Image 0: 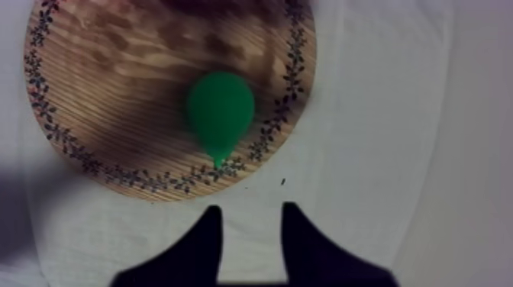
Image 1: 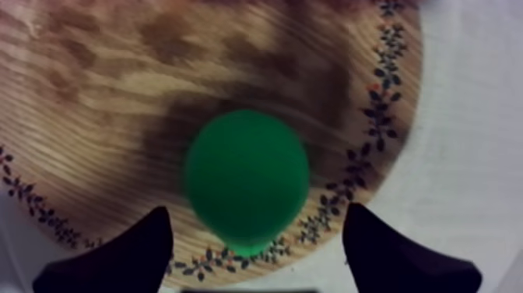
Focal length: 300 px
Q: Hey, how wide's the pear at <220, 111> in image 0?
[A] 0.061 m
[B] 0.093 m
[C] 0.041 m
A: [A] 0.061 m
